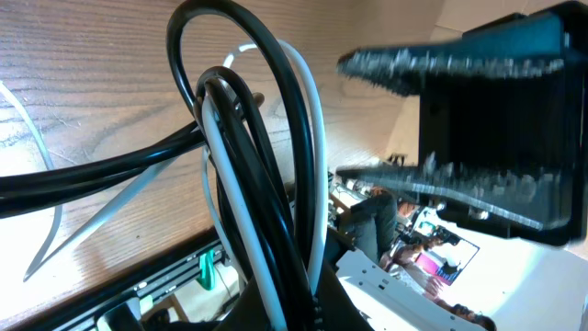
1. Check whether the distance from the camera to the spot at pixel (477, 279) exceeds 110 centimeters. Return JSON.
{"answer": true}
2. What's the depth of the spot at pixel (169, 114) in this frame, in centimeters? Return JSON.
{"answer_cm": 29.7}
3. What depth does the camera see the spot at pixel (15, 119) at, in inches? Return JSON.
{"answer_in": 8.1}
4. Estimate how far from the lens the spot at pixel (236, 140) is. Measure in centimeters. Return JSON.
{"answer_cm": 7.6}
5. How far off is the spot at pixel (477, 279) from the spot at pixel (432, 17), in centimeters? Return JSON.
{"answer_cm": 279.5}
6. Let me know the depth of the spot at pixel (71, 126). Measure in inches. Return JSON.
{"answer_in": 9.2}
